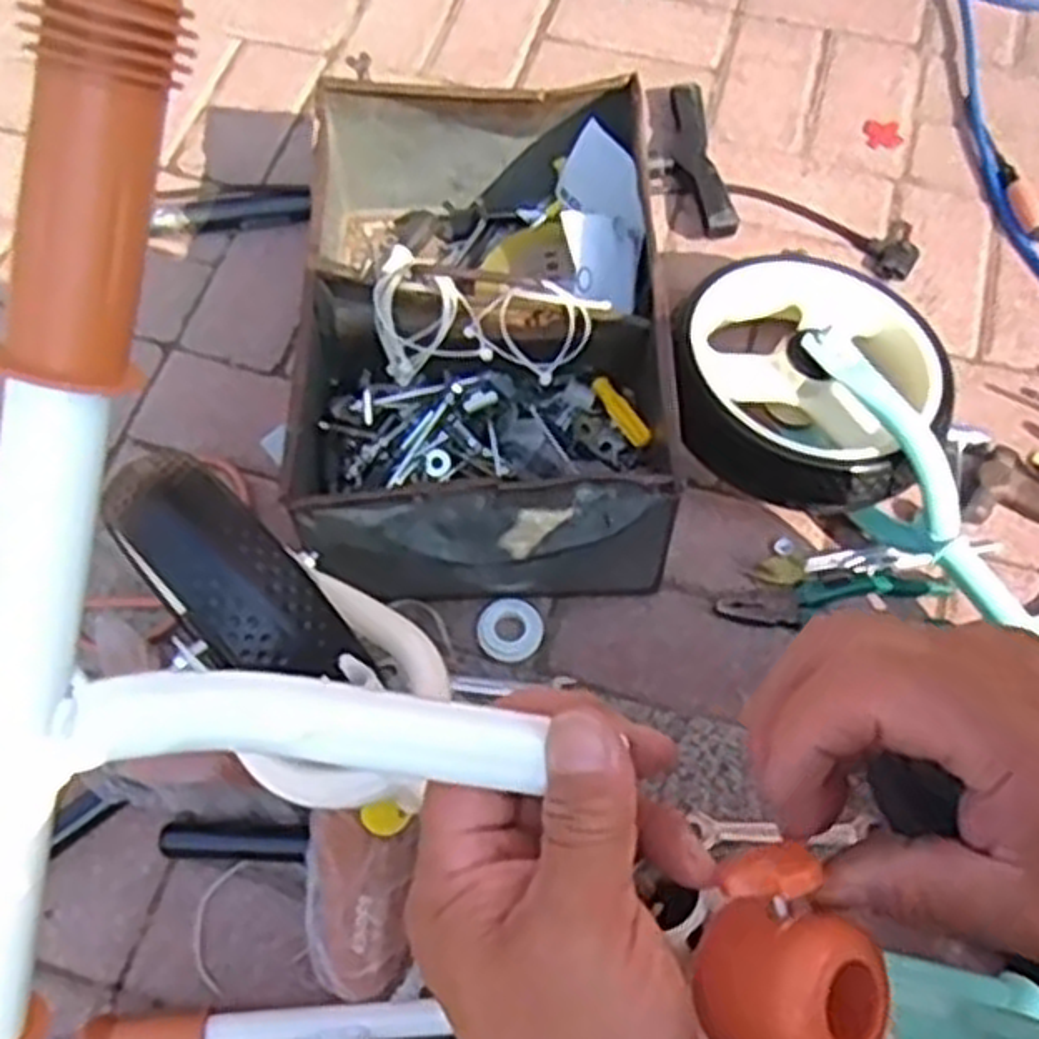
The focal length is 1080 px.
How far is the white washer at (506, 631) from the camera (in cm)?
85.0
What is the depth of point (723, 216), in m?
1.02
